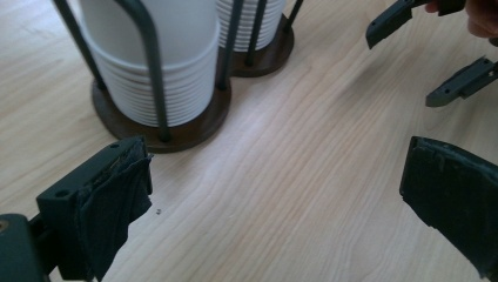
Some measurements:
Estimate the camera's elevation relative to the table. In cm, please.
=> 18.4 cm
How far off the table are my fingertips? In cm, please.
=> 8.7 cm
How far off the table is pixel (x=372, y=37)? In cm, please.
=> 5.0 cm
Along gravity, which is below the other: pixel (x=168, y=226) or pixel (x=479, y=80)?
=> Pixel (x=168, y=226)
